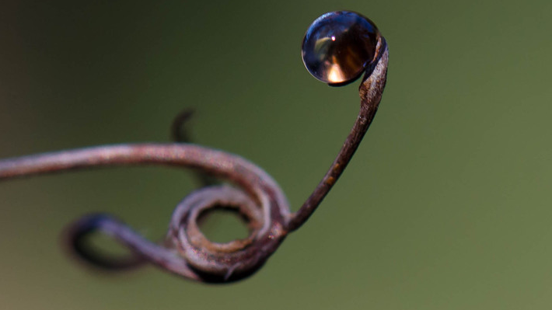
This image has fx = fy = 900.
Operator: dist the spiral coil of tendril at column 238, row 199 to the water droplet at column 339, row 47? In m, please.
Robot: 0.008 m.
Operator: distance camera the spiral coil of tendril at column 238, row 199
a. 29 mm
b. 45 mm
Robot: a
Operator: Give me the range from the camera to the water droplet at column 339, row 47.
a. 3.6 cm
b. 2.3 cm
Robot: b
